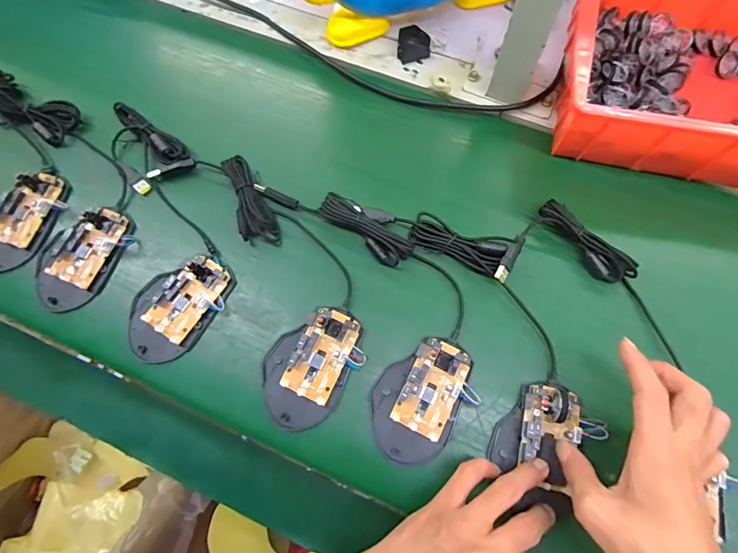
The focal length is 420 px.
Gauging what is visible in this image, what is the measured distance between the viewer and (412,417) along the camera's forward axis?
0.351 metres

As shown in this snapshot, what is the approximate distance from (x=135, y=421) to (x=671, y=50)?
0.644 m

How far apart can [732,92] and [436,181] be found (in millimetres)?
322

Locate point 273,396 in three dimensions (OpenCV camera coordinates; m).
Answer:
(-0.084, 0.106, 0.366)

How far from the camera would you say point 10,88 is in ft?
1.529

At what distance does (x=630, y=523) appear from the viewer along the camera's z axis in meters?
0.258

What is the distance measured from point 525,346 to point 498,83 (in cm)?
26.7

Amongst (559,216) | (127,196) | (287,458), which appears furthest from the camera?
(127,196)

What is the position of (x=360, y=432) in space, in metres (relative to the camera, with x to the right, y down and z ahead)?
(-0.007, 0.133, 0.355)

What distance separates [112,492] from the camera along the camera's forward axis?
2.543ft

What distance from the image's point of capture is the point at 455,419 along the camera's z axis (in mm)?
354

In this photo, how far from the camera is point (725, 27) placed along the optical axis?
1.455 ft

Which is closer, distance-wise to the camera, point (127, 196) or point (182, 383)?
point (182, 383)

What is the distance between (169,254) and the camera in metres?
0.421

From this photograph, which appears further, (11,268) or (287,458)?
(11,268)

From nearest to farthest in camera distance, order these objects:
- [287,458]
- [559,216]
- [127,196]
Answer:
[287,458]
[559,216]
[127,196]

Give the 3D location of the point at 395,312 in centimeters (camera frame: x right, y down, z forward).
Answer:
(2.5, 3.3, 39.0)

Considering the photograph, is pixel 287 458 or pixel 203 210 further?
pixel 203 210

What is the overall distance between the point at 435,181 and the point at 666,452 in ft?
1.097

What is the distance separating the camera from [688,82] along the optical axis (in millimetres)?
448

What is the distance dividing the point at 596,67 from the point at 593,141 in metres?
0.081

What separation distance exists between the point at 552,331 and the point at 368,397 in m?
0.172

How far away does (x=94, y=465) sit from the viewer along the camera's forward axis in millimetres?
779
